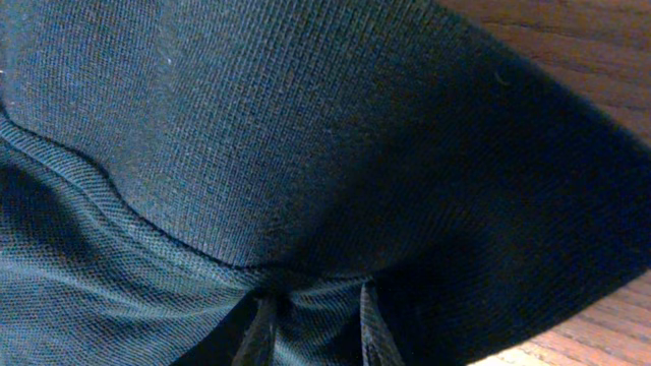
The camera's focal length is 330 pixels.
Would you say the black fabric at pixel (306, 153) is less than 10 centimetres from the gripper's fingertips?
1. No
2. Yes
2

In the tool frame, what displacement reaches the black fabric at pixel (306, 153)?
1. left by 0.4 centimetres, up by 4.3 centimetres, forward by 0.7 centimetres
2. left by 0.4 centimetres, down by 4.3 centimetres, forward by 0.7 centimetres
1

